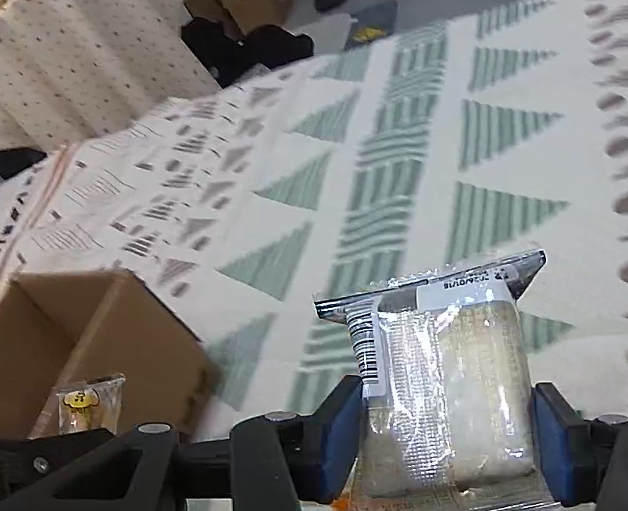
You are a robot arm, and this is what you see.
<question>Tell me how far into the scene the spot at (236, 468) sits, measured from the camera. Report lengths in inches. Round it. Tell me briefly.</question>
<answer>Looking through the camera, the spot at (236, 468) is about 3 inches away.</answer>
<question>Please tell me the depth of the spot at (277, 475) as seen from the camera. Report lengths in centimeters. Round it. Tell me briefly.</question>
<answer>The range from the camera to the spot at (277, 475) is 8 centimeters.</answer>
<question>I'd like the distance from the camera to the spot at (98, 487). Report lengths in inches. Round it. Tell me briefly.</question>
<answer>From the viewpoint of this photo, the spot at (98, 487) is 3 inches away.</answer>
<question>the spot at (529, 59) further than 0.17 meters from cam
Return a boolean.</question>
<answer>True</answer>
